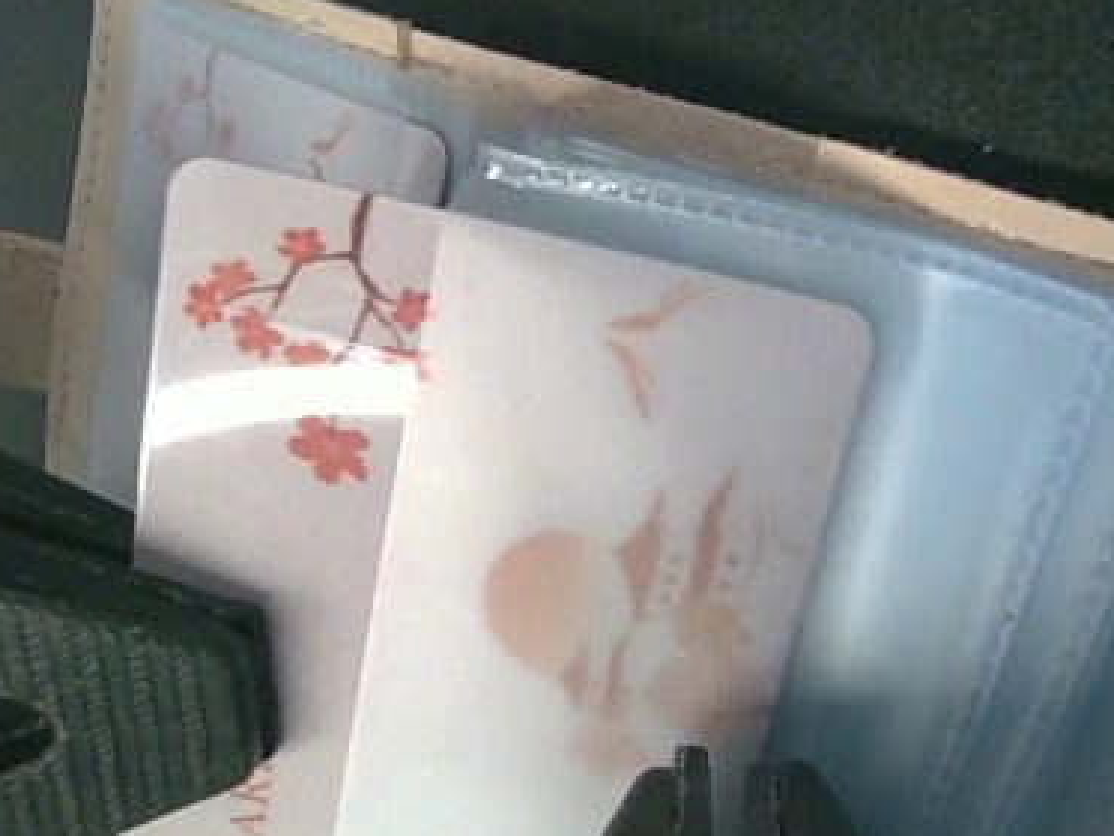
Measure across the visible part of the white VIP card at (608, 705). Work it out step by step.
Actual size ≈ 3.3 cm
Endpoints: (367, 650), (760, 740)
Size in the image = √((760 − 367)² + (740 − 650)²) = 403 px
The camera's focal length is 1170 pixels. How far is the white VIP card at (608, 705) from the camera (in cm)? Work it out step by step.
Distance from the camera = focal length × actual size ÷ size in the image = 1170 × 3.3 ÷ 403 = 9.6 cm
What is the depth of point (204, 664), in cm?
9.4
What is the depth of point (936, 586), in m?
0.085
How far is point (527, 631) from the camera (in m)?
0.094
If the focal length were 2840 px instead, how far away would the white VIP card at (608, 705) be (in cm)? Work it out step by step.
Distance from the camera = focal length × actual size ÷ size in the image = 2840 × 3.3 ÷ 403 = 23.3 cm
